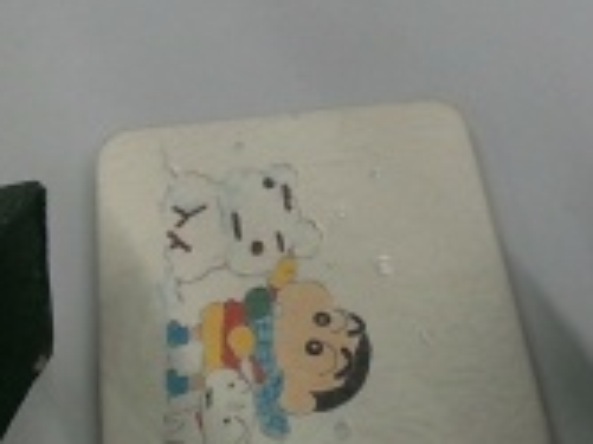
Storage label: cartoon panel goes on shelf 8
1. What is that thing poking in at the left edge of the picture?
A dark, angular block-like object
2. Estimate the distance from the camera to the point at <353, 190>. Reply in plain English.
Roughly 11.4 centimeters.
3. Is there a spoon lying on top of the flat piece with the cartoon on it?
No, there is no spoon on it.
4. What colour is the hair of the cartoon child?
Black
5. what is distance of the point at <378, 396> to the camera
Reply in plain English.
10.3 centimeters or so.
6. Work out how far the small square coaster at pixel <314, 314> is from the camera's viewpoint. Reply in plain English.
10.7 centimeters, roughly.
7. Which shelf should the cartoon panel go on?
Shelf 8
